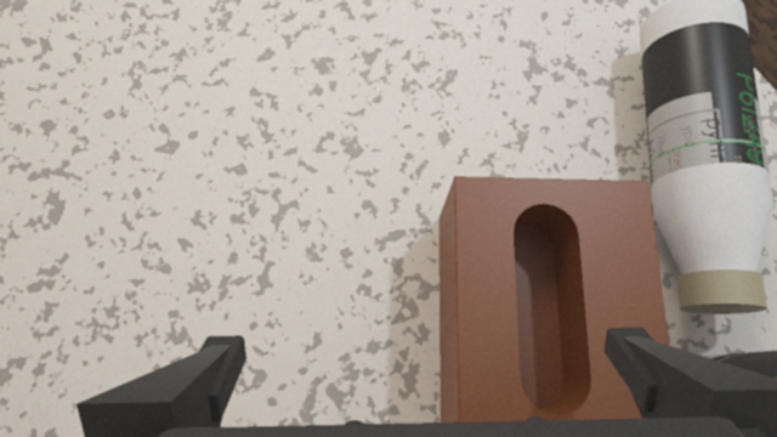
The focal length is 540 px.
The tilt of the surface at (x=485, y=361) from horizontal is 0 degrees.
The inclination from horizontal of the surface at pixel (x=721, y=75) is 7 degrees.
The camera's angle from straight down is 17 degrees.
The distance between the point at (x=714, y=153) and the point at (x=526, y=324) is 10.1 cm.
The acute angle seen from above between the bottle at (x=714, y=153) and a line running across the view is 86 degrees.
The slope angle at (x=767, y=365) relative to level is 90 degrees.
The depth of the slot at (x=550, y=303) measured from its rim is 2.8 cm.
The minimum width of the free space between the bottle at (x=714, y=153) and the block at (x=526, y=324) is 2.0 cm.
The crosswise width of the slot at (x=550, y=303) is 2.3 cm.
